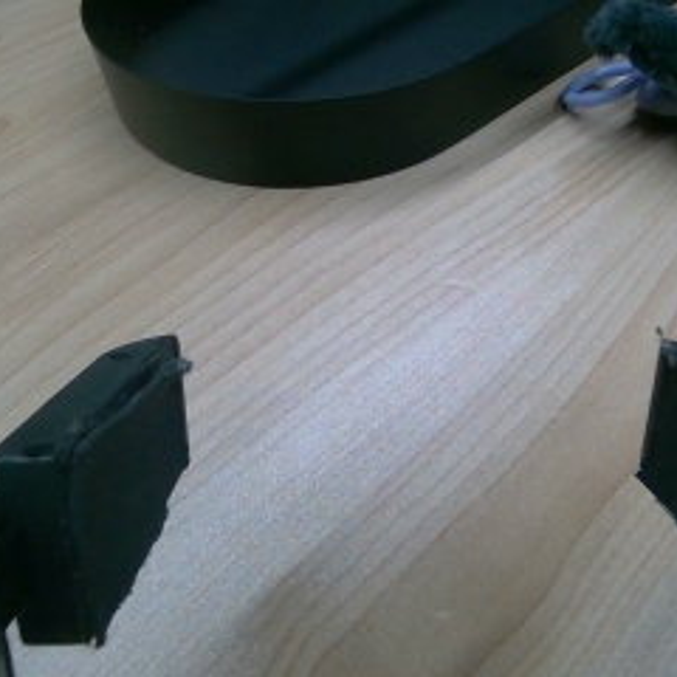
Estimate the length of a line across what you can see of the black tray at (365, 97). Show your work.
Physical span ≈ 14.2 cm
Opposite edges: (111, 93), (531, 93)
Apparent span = 531 - 111 = 420 px
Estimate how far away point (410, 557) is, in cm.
12.6
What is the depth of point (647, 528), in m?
0.127
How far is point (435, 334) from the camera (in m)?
0.159
